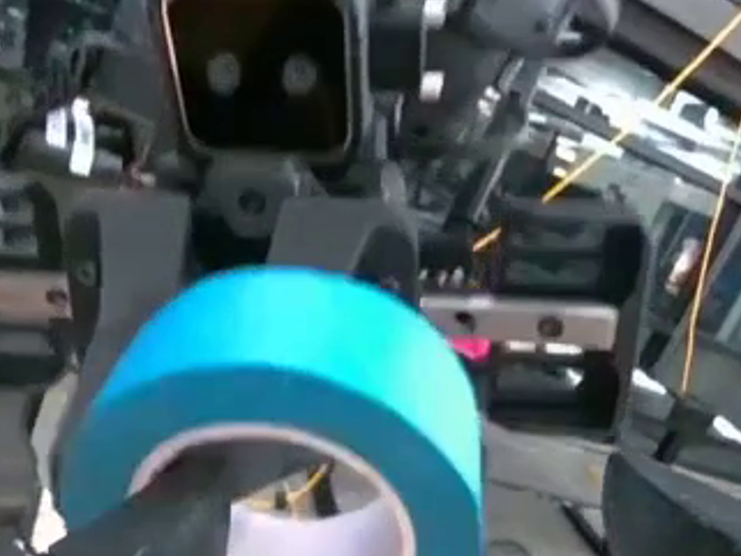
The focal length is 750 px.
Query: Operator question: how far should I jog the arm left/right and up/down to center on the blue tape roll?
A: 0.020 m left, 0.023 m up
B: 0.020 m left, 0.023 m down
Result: A
